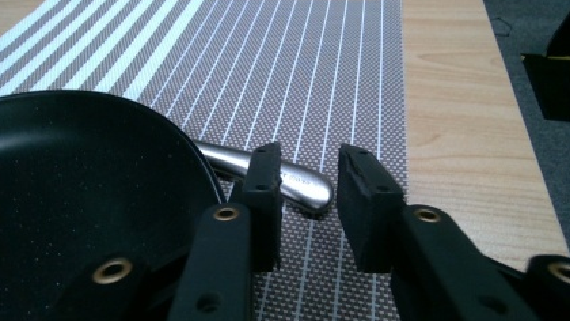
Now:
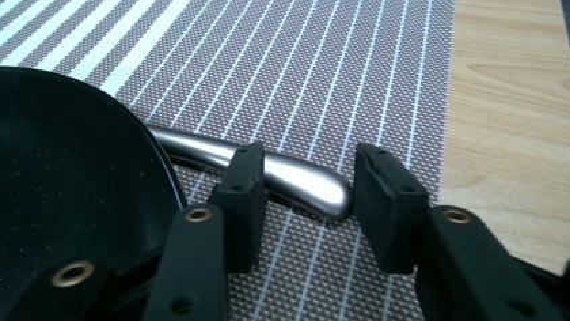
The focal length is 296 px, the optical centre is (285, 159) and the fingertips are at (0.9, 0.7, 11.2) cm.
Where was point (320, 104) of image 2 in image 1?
[302, 107]
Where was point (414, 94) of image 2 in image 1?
[378, 91]
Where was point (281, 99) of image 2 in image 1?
[268, 105]
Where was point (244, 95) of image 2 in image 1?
[239, 102]
